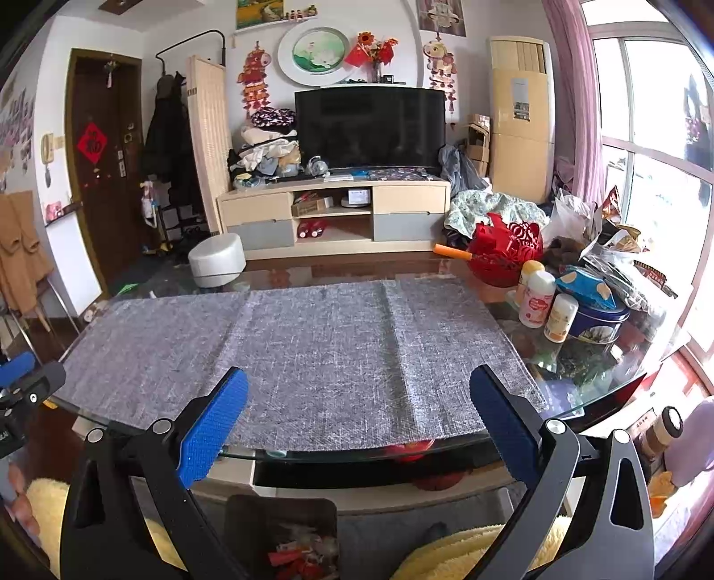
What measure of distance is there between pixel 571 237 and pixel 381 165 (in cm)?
156.1

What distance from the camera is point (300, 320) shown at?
0.52 metres

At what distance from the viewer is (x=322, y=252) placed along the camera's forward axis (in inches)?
69.78

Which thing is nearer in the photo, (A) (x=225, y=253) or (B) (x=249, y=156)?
(A) (x=225, y=253)

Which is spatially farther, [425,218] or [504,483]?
[425,218]

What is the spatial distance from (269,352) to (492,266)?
48.1 cm

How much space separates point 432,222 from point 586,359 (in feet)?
4.66

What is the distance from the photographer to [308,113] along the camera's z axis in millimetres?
1614

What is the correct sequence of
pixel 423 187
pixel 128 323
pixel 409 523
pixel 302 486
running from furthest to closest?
pixel 423 187
pixel 128 323
pixel 409 523
pixel 302 486

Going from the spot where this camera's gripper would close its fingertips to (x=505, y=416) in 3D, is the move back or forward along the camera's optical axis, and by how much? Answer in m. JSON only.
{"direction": "back", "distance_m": 0.054}

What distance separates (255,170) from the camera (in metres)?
1.68

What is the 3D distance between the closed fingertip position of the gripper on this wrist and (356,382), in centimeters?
27.2

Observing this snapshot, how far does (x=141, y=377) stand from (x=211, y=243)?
124.8cm

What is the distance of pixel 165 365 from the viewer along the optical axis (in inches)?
16.07

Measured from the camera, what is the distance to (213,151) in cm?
143.9

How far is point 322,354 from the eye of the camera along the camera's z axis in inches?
17.34

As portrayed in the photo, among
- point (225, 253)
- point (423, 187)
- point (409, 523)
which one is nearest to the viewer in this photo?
point (409, 523)

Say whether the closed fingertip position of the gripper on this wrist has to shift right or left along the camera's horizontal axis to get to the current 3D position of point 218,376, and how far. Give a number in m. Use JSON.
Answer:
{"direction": "left", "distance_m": 0.223}

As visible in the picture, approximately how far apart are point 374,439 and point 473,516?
0.45 metres

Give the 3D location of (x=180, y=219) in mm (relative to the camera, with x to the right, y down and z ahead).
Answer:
(-1502, -634, 1948)

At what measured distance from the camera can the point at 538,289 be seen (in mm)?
423

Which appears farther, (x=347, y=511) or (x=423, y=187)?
(x=423, y=187)

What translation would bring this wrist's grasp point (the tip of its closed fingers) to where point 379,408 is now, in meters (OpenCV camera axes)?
(0.030, 0.117, 0.213)

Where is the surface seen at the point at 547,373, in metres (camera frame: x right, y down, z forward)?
(0.315, 0.131, 0.359)

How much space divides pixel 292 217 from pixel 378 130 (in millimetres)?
878

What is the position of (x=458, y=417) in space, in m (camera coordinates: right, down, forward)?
(0.134, 0.162, 0.316)

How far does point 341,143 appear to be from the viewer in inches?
68.42
